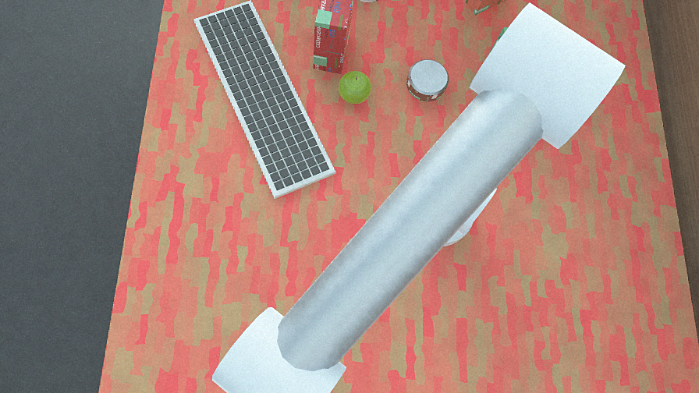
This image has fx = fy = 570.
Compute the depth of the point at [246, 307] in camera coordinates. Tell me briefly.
40.3 inches.
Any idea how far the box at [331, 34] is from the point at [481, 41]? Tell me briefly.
Estimated: 14.7 inches.
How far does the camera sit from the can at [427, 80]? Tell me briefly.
Roughly 45.9 inches from the viewpoint.
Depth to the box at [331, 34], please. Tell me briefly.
Looks like 42.1 inches.
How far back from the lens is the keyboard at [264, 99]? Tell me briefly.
Somewhere near 45.1 inches.
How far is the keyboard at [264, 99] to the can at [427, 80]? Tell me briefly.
They're about 13.3 inches apart.
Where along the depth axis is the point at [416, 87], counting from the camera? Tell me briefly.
Its depth is about 45.7 inches.
